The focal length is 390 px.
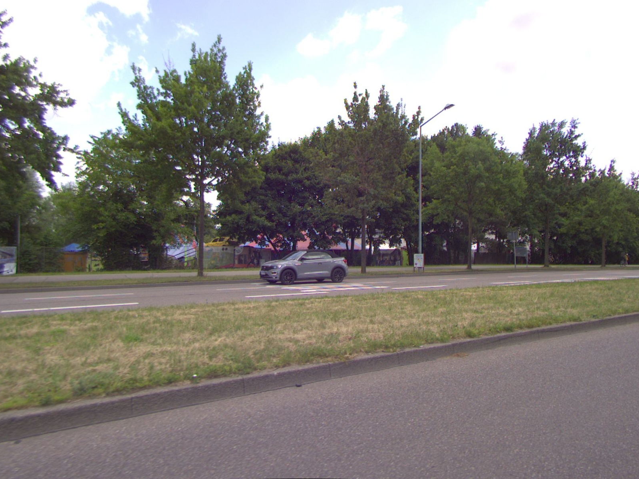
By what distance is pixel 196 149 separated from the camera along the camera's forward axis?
17.2 meters

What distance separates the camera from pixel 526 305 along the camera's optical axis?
25.8 feet

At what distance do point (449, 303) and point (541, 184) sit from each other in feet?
93.2

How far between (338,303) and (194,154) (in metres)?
12.5

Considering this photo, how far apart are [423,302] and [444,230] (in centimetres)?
3634

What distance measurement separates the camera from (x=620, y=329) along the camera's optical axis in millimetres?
7047

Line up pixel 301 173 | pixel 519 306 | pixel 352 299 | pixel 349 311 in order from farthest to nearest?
pixel 301 173
pixel 352 299
pixel 519 306
pixel 349 311

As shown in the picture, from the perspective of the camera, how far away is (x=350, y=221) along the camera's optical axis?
3556cm

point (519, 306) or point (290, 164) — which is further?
point (290, 164)

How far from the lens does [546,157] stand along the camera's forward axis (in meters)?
32.5

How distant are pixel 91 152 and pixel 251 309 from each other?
27772 millimetres

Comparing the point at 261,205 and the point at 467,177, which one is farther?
the point at 261,205

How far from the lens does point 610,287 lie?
11603 mm

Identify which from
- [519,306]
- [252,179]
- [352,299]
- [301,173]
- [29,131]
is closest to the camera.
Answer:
[519,306]

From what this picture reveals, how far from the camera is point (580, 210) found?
41.1 meters

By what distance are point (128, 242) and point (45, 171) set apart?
1285cm

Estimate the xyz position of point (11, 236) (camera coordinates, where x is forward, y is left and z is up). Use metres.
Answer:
(24.54, 19.70, 0.21)

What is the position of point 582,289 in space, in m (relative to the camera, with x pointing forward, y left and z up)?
(11.39, -7.45, -1.37)

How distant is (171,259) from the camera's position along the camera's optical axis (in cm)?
2975

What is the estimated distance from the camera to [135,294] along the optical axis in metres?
11.9

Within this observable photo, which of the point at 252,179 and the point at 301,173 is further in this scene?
the point at 301,173

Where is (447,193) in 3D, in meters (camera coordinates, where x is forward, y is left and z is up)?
(27.06, -8.67, 2.98)

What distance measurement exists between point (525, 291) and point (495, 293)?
1267mm
